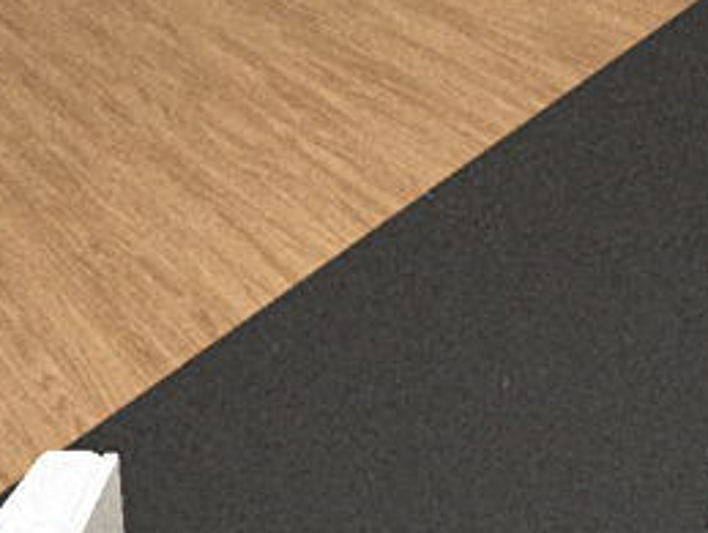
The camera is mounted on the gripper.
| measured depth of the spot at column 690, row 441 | 0.41 metres |
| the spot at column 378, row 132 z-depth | 1.71 metres |
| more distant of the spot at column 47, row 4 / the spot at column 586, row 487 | the spot at column 47, row 4 |
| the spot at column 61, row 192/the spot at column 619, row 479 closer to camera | the spot at column 619, row 479 |
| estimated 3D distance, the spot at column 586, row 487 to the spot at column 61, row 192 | 1.53 metres |
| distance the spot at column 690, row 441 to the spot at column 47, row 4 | 2.16 metres |
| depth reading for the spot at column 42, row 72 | 2.12 metres |
